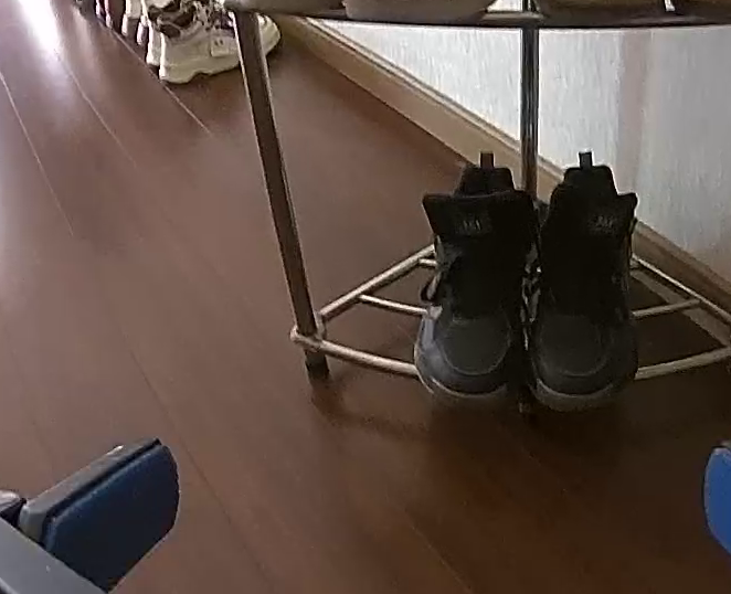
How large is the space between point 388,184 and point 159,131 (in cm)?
47.0

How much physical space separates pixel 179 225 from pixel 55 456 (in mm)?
432

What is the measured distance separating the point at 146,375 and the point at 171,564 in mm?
274

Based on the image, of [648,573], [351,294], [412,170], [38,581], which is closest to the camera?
[38,581]

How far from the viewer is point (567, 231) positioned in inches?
31.09

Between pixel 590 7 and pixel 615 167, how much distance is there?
452mm

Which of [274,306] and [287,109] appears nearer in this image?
[274,306]

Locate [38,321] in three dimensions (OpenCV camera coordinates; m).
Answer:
(-0.458, 0.039, 1.077)

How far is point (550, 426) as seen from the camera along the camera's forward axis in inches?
33.82

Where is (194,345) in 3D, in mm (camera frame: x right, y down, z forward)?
(-215, 61, 1015)

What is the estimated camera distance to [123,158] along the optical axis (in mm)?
1370

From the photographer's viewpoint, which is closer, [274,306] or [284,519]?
[284,519]

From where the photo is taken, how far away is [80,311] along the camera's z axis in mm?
1081

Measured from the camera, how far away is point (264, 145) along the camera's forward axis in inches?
29.95

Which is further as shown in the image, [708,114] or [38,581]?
[708,114]

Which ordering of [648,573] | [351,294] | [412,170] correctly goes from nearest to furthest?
[648,573] < [351,294] < [412,170]

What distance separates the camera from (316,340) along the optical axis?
0.91m

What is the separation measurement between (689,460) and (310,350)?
43.1 cm

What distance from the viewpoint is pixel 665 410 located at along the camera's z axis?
2.797 ft

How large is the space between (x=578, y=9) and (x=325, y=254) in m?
0.62

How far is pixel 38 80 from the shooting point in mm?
1676

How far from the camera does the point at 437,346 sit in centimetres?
81.0

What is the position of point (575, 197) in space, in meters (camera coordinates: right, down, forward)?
(0.205, -0.097, 0.775)
